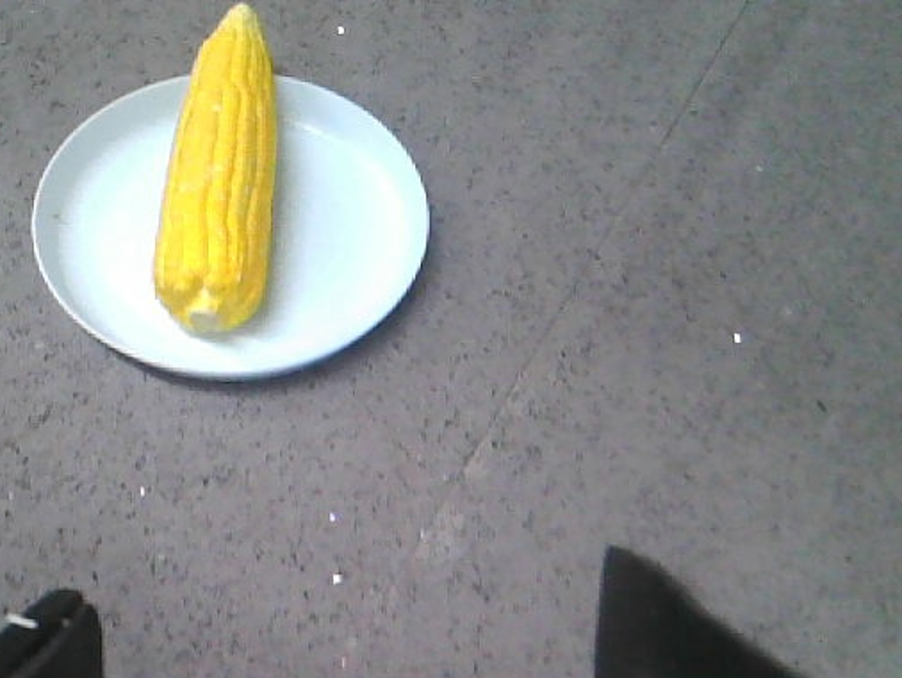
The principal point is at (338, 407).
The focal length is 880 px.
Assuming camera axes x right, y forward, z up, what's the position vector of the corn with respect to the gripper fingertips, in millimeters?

(-55, 251, 106)

